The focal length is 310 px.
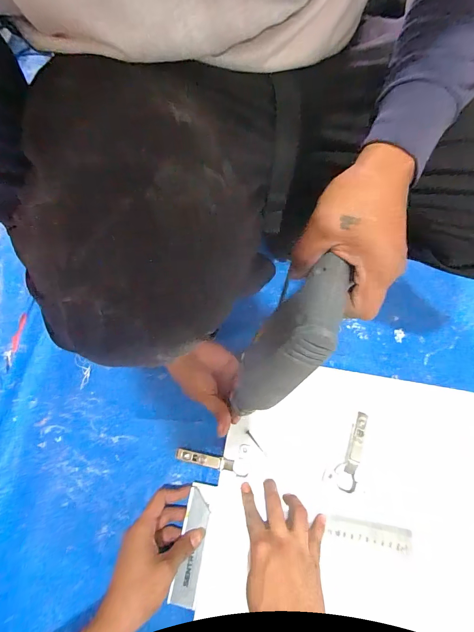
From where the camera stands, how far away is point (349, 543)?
1.361 ft

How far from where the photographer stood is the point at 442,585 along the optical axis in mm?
402

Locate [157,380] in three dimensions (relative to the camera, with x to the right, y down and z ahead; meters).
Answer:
(-0.134, 0.107, 0.521)

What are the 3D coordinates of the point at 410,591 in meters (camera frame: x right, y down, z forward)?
(0.227, 0.360, 0.406)

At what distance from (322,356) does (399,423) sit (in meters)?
0.327

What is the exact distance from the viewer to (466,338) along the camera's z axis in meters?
0.553

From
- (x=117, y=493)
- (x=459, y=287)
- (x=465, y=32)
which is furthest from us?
(x=459, y=287)

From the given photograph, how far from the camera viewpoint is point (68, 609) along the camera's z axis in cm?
40.5

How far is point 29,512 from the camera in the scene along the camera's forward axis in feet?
1.468

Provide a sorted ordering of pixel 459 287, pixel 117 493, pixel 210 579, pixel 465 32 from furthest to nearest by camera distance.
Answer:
1. pixel 459 287
2. pixel 117 493
3. pixel 210 579
4. pixel 465 32

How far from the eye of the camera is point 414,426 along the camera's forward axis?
47.4 cm

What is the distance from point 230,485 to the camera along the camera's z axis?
0.446 m

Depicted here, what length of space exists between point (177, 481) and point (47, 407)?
0.815 ft

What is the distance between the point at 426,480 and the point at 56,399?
0.580 m

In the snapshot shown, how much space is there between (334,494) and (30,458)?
0.454 m

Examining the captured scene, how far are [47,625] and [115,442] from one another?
224mm

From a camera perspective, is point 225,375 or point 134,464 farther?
point 134,464

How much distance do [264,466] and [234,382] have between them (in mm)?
139

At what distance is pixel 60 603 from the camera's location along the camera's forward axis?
0.408m

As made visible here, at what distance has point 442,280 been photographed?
0.595m

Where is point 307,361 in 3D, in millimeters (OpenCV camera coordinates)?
(56, 36, 246)

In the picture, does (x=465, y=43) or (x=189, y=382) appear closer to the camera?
(x=465, y=43)

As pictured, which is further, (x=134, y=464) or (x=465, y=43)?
(x=134, y=464)
